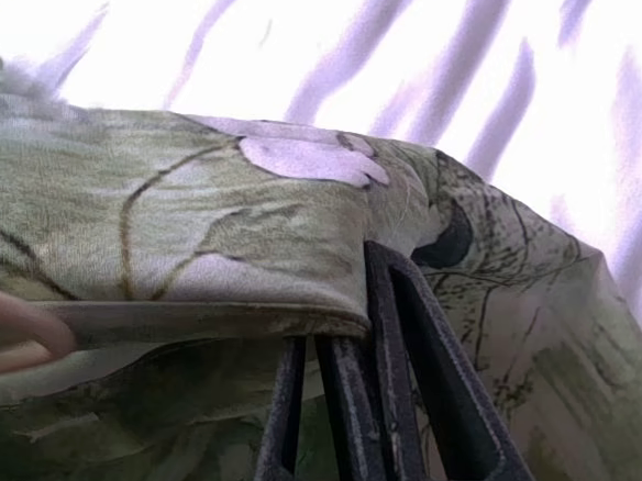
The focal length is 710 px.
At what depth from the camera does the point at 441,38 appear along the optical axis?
0.847ft

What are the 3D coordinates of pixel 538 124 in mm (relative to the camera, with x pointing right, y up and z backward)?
(70, 37, -235)

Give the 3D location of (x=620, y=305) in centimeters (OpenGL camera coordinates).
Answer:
(8.7, -1.9, -20.7)

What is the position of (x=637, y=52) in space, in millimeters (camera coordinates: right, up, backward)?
(99, 59, -228)

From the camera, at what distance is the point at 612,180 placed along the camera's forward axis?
0.226m

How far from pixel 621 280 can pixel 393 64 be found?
111 mm

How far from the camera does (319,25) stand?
274 mm

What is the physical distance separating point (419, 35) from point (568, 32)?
0.052 m

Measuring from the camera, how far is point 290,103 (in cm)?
27.8

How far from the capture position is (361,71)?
268 millimetres

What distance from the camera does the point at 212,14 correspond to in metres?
0.288

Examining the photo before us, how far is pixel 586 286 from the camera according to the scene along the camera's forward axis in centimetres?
20.6

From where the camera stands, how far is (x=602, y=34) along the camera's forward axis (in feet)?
0.762

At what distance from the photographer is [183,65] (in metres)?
0.290
